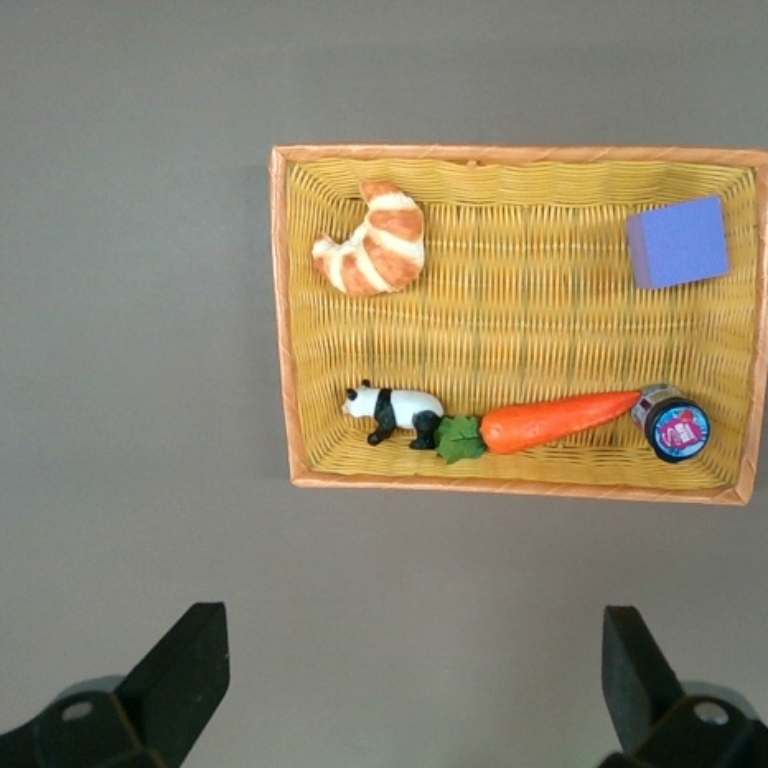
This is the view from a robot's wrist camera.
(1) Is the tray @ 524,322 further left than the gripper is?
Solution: no
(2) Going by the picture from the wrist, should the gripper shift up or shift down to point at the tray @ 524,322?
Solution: Go up.
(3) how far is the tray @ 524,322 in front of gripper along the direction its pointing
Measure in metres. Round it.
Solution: 0.42 m ahead.
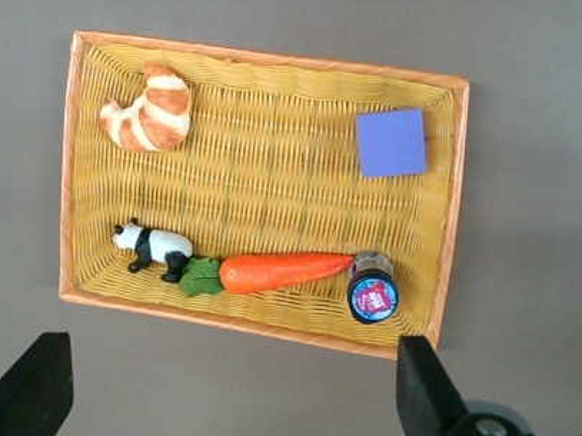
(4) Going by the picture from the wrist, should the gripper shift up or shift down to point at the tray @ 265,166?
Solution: Go up.
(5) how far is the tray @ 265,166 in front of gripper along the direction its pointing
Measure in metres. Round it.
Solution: 0.44 m ahead.
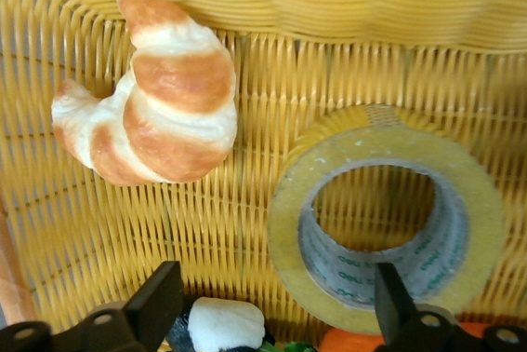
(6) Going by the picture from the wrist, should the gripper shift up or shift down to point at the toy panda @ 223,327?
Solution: Go down.
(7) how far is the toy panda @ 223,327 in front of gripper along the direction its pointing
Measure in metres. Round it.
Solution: 0.05 m ahead.
